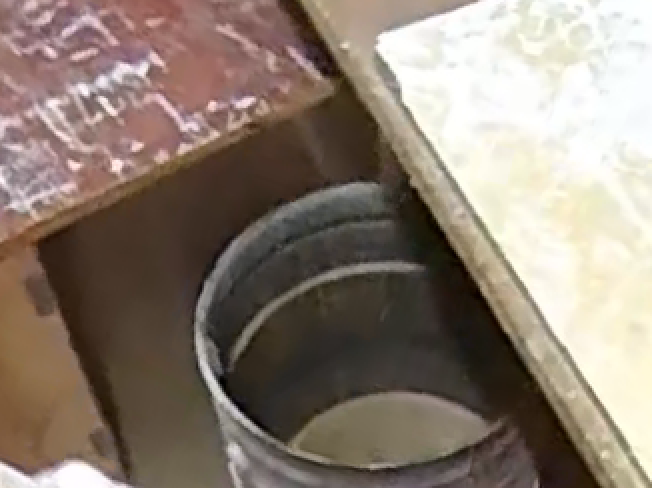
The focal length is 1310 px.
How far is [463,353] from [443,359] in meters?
0.023

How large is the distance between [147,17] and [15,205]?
0.708 ft

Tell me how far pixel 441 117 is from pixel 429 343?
1.926 feet

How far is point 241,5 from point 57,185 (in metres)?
0.240

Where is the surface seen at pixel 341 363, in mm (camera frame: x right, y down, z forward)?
(15, 121, 1333)

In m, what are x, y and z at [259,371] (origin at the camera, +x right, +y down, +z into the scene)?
(-0.070, 0.132, 1.364)

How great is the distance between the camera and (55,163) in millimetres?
994

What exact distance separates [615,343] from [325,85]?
470mm

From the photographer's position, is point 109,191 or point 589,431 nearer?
point 589,431

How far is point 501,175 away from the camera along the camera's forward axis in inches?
26.72

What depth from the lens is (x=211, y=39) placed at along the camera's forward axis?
108.1 centimetres

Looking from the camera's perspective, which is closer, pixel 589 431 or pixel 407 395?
pixel 589 431

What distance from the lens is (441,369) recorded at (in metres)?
1.308

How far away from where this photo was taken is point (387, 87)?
74.3cm

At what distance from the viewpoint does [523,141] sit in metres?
0.697

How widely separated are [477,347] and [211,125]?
40.3 cm

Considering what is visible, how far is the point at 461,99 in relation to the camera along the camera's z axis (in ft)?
2.422

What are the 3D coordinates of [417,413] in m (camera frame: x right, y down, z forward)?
(0.095, 0.176, 1.357)

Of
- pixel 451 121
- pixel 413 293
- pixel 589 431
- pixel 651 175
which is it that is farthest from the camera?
pixel 413 293

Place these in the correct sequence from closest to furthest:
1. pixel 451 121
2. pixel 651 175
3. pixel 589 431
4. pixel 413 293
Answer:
pixel 589 431, pixel 651 175, pixel 451 121, pixel 413 293

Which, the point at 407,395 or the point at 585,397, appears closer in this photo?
the point at 585,397

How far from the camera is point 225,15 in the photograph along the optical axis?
1097mm

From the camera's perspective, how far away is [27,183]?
0.981 meters
